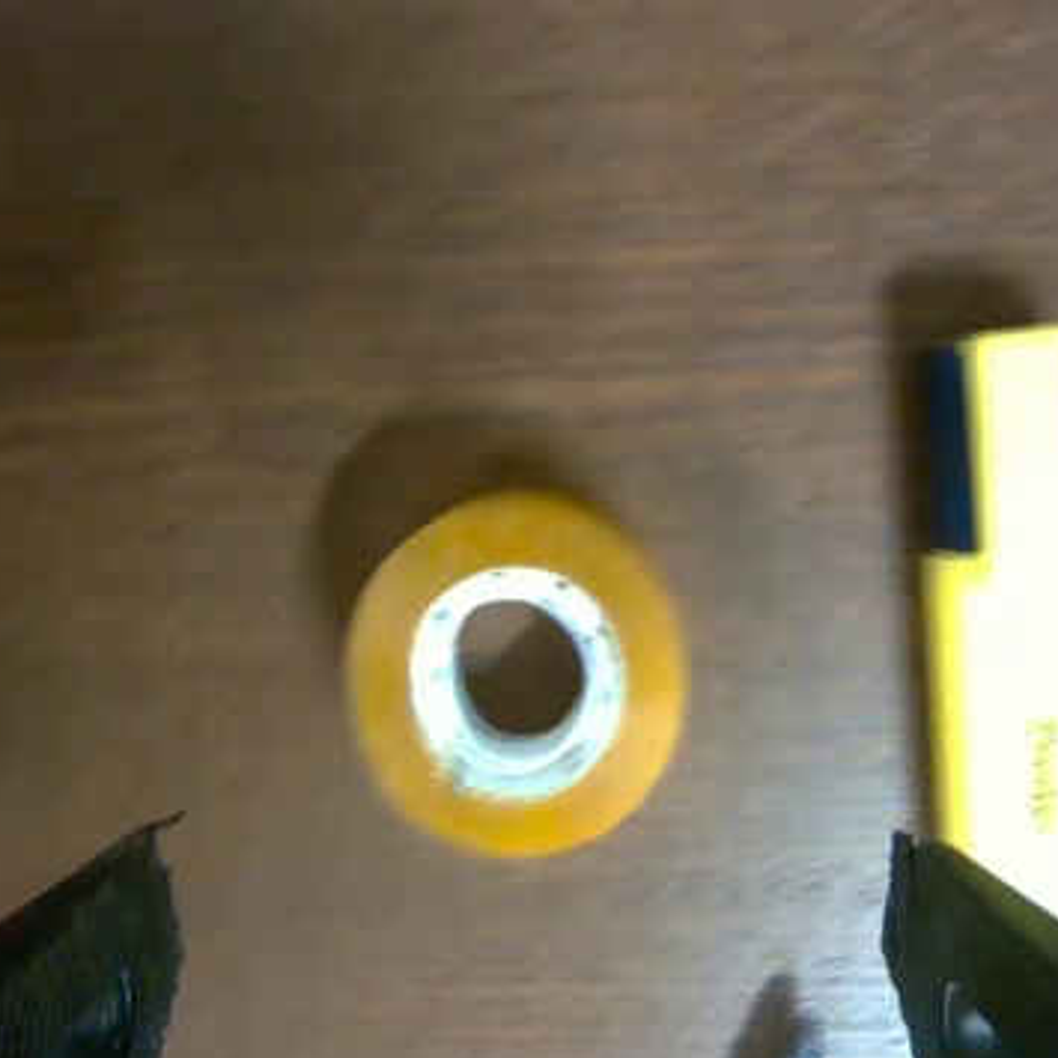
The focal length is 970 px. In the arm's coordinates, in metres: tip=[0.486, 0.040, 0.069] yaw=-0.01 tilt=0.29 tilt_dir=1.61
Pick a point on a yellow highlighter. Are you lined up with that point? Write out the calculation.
Yellow highlighter: at (1008, 570)
Going straight down, the gripper lands at: (548, 668)
Offset right in the image: about 0.072 m
Offset up in the image: about 0.022 m
Image right, in the arm's axes = (cos(yaw), sin(yaw)) = (cos(-0.01), sin(-0.01)) = (1.000, -0.010)
Image up, in the arm's axes = (-sin(yaw), cos(yaw)) = (0.010, 1.000)
Move = offset right * image right + offset up * image up = 0.072 * (1.000, -0.010) + 0.022 * (0.010, 1.000) = (0.072, 0.021) m
New position = tip + move = (0.486, 0.040) + (0.072, 0.021) = (0.558, 0.061) m
Distance to move = sqrt(0.072^2 + 0.021^2) = 0.075 m
Lined up (within 0.02 m)? 0.075 >= 0.02, so no
